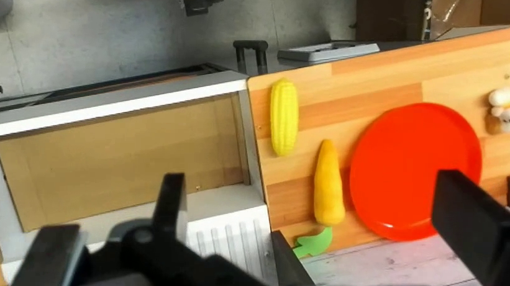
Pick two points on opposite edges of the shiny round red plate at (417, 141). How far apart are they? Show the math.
True size ≈ 18.3 cm
Edges: (365, 223), (457, 113)
Size in pixels = sqrt((457 - 365)^2 + (223 - 113)^2) = 143 px
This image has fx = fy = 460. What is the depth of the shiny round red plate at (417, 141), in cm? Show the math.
Distance = focal length * true size / size in pixels = 460 * 18.3 / 143 = 58.9 cm
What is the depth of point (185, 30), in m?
1.15
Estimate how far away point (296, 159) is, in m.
0.57
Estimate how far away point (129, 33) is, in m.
1.13
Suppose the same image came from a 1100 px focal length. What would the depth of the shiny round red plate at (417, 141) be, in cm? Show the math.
Distance = focal length * true size / size in pixels = 1100 * 18.3 / 143 = 140.8 cm
